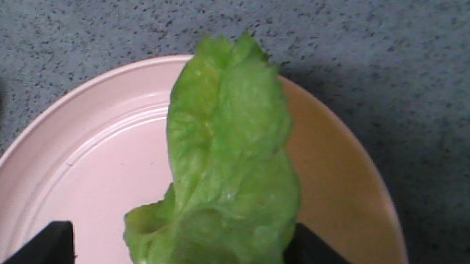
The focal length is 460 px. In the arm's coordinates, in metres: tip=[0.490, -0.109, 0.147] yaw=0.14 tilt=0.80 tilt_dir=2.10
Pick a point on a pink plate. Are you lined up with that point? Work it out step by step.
Pink plate: at (89, 161)
Going straight down, the gripper lands at: (178, 256)
Gap right in the picture ≈ -0.080 m
Gap up in the picture ≈ 0.060 m
Picture right, in the arm's axes = (cos(yaw), sin(yaw)) = (cos(0.14), sin(0.14)) = (0.990, 0.140)
Picture up, in the arm's axes = (-sin(yaw), cos(yaw)) = (-0.140, 0.990)
Move = gap right · picture right + gap up · picture up = -0.080 · (0.990, 0.140) + 0.060 · (-0.140, 0.990) = (-0.088, 0.048) m
Target = tip + move = (0.490, -0.109) + (-0.088, 0.048) = (0.402, -0.061) m
Length of the move = √((-0.088)² + 0.048²) = 0.100 m
Lined up (within 0.02 m)? 0.100 ≥ 0.02, so no
